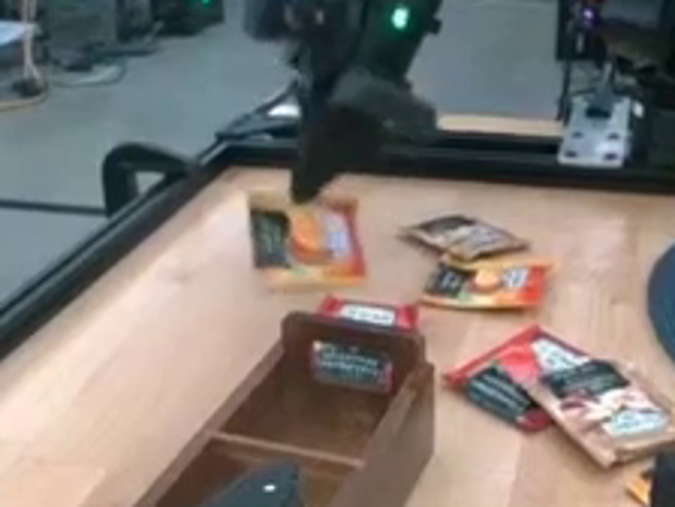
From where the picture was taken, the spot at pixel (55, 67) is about 171 inches away.
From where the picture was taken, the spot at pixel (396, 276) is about 25 inches away.
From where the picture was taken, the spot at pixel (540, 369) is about 20 inches away.
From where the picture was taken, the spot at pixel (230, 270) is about 26 inches away.
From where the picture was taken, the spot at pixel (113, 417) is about 20 inches away.
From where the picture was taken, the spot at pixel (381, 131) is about 24 inches away.
